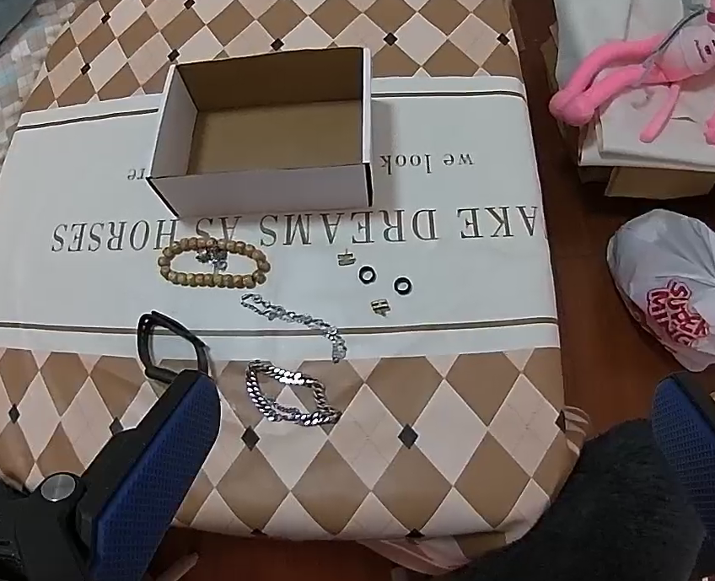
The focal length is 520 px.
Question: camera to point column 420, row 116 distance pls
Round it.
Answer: roughly 47 centimeters

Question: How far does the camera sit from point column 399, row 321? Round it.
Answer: roughly 41 centimeters

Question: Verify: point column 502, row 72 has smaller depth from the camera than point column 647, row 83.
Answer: yes

